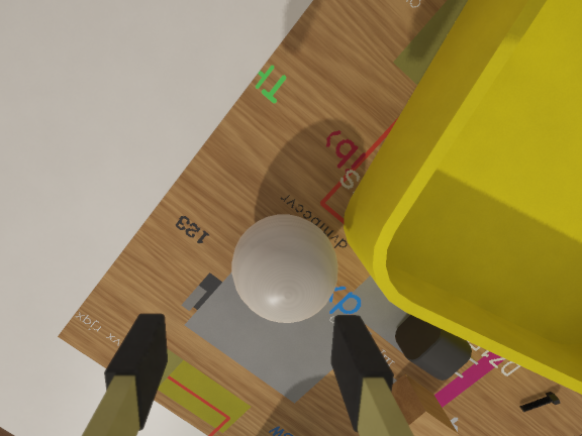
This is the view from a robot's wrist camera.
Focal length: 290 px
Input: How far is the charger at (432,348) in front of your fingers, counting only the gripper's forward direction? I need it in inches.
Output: 2.4 inches or so.
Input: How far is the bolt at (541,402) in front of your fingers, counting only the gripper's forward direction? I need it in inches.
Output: 3.2 inches or so.
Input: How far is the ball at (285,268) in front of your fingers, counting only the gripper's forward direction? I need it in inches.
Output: 1.5 inches or so.
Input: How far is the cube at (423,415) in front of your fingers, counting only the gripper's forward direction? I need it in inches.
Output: 2.4 inches or so.
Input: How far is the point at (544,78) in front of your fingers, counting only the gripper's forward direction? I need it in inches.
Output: 3.2 inches or so.
